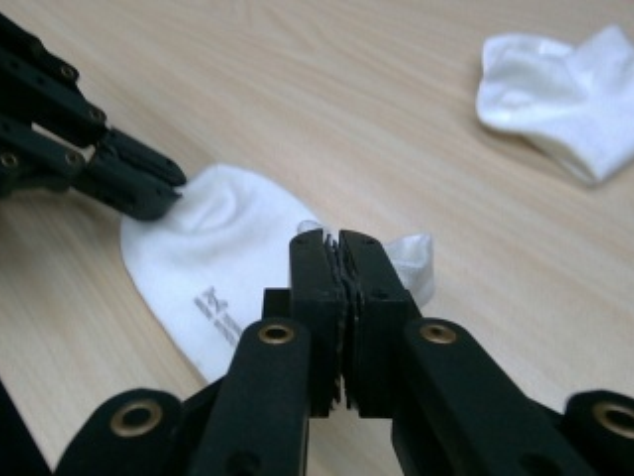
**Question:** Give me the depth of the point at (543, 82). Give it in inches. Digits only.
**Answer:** 8.7

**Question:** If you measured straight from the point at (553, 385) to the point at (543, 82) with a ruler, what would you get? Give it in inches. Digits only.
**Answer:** 5.8

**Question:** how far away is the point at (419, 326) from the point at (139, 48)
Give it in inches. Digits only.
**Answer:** 11.4

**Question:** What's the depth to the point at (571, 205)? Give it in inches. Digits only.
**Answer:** 7.9

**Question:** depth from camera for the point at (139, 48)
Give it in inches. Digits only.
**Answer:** 11.2

